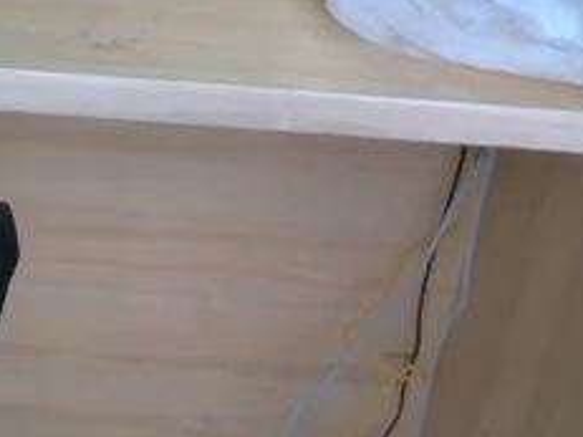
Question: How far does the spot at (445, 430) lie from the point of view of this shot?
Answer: about 37.9 inches

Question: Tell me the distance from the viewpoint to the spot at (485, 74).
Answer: about 13.7 inches

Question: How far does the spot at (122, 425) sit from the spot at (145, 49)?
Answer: about 34.5 inches

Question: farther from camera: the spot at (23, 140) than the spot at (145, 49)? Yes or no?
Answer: yes

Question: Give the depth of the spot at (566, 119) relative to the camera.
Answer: about 12.7 inches

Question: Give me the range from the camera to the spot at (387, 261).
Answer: about 37.5 inches

